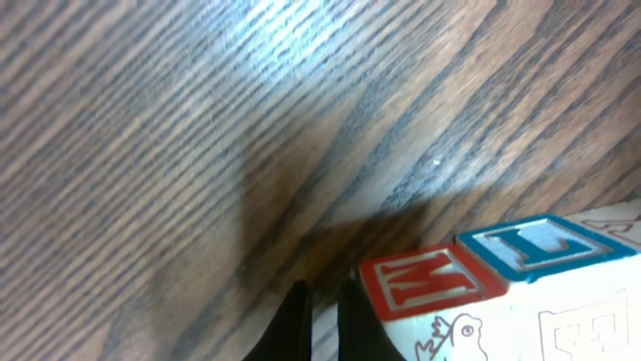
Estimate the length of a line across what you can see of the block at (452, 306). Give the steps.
Real size ≈ 2.7 cm
Opposite edges: (379, 318), (503, 299)
Size in pixels = √((503 - 379)² + (318 - 299)²) = 125 px
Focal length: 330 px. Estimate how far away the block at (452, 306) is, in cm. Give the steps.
Depth = focal length × real size / size in pixels = 330 × 2.7 / 125 = 7.1 cm
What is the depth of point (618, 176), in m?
0.096
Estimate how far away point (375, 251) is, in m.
0.098
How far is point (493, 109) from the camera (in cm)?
9.1
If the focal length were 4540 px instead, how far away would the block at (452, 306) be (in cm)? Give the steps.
Depth = focal length × real size / size in pixels = 4540 × 2.7 / 125 = 98.1 cm
